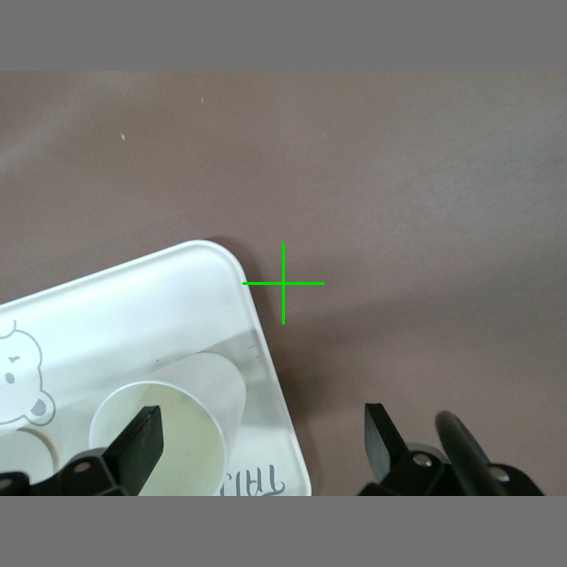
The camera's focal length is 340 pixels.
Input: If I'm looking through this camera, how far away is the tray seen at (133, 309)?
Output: That's 25.7cm.
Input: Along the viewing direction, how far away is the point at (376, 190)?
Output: Roughly 22.9cm from the viewpoint.
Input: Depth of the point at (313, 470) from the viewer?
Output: Around 25.5cm.
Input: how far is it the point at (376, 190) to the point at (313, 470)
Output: About 20.8cm apart.
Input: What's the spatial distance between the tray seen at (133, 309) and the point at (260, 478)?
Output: Roughly 16.0cm in a straight line.
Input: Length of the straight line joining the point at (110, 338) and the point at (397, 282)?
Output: Approximately 21.8cm.
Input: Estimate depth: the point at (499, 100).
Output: It's about 21.4cm away.
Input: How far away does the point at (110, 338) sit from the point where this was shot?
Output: 26.3cm from the camera.
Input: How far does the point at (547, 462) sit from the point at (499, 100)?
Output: Just about 24.2cm.
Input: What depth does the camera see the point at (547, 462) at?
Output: About 23.2cm.
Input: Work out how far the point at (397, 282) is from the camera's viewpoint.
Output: Looks like 23.3cm.
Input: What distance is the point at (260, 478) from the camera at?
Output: 25.8cm or so.
